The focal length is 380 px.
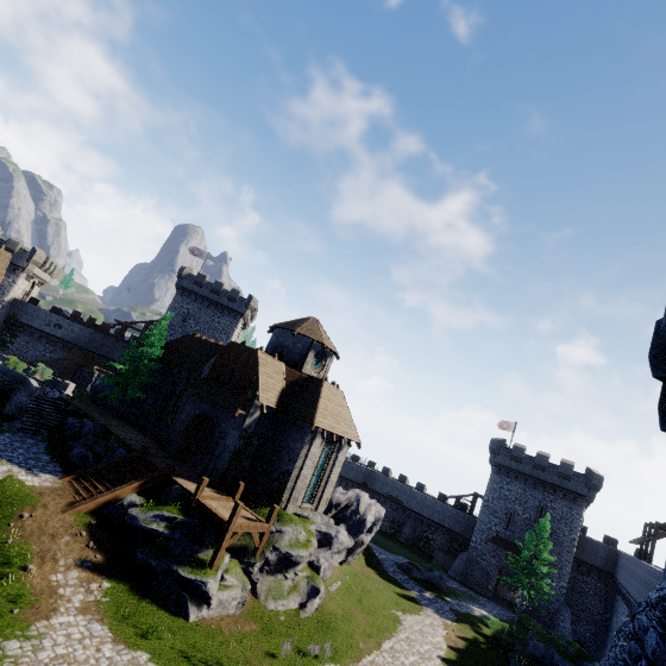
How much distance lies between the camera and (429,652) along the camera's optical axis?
23.9 m

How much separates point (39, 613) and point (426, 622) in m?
25.6

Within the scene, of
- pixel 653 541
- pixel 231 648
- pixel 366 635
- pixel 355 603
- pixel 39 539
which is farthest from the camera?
pixel 653 541

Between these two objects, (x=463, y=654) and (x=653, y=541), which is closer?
(x=463, y=654)

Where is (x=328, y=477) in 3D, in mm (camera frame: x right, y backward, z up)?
(-347, -28126, -10707)

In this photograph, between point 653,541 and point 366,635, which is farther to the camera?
point 653,541

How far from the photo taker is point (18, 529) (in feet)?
53.8

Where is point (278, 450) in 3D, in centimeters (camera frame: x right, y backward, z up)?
(-372, -2591, -802)

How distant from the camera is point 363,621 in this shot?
77.8 feet

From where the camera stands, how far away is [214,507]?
20519 mm

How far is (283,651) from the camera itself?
17.3m

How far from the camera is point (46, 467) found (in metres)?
21.3

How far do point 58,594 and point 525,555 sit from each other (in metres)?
36.9

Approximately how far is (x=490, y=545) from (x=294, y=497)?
32.3 meters

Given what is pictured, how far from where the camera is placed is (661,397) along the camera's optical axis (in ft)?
33.5

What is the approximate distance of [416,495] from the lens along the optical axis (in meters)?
54.1

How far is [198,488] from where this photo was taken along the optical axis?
67.8ft

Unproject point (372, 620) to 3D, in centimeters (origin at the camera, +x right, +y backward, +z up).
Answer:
(246, -2395, -1802)

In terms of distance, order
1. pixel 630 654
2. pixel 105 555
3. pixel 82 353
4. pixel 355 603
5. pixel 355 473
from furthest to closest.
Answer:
pixel 355 473 → pixel 82 353 → pixel 355 603 → pixel 105 555 → pixel 630 654

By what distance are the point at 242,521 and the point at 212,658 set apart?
571 centimetres

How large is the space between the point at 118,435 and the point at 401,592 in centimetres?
2602

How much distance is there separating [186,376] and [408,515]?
125ft

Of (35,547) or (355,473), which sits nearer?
(35,547)
